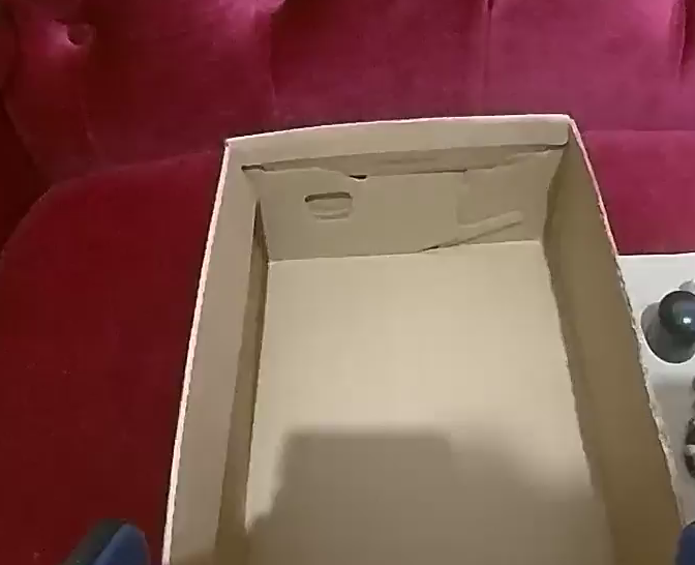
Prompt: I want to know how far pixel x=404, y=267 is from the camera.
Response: The depth is 45.4 cm.

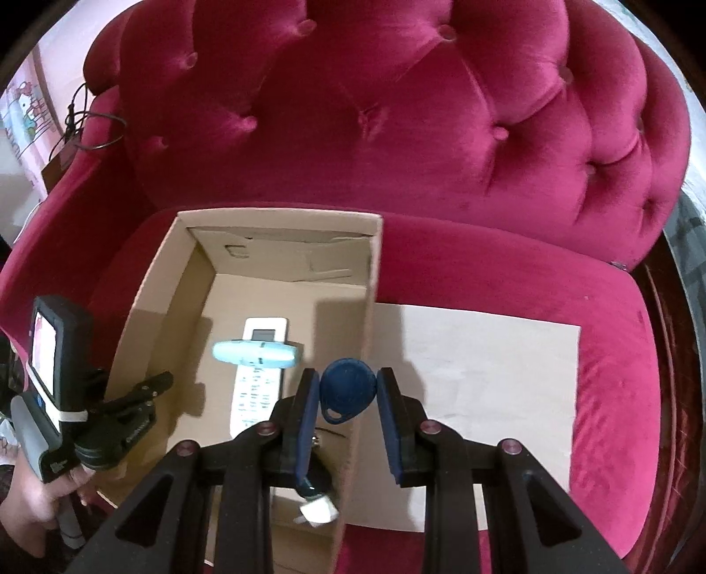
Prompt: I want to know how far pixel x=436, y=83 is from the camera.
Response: The depth is 23.3 cm.

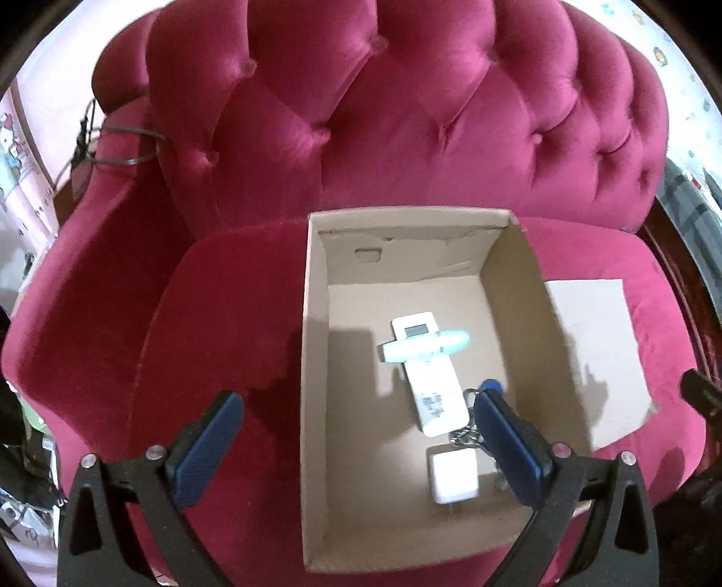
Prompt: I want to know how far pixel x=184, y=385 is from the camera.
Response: The depth is 29.6 cm.

